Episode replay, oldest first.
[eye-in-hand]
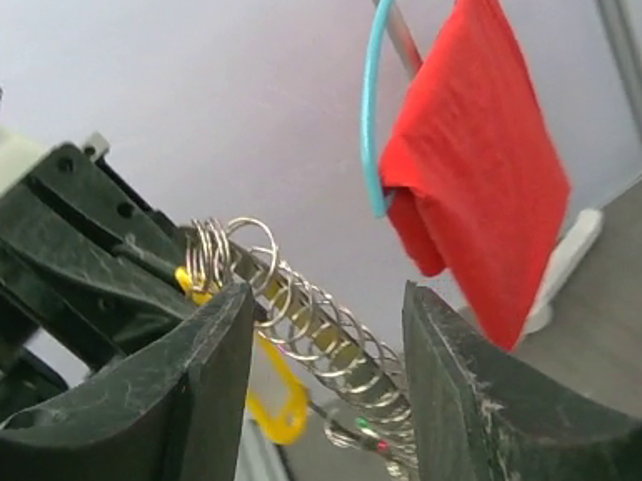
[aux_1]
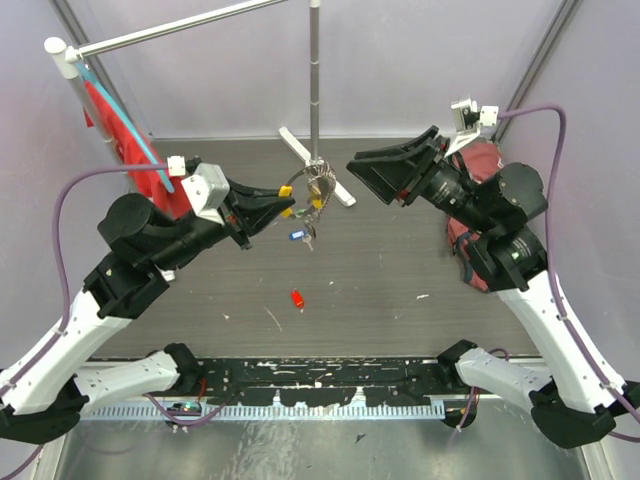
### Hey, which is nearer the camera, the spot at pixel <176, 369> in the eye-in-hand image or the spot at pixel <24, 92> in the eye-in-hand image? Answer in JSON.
{"value": "spot at pixel <176, 369> in the eye-in-hand image"}

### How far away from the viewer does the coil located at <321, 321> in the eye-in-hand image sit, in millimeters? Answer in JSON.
{"value_mm": 185}

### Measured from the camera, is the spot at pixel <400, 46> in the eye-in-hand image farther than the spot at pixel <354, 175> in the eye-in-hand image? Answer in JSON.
{"value": false}

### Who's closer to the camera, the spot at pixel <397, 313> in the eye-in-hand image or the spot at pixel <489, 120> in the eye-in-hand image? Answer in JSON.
{"value": "spot at pixel <489, 120> in the eye-in-hand image"}

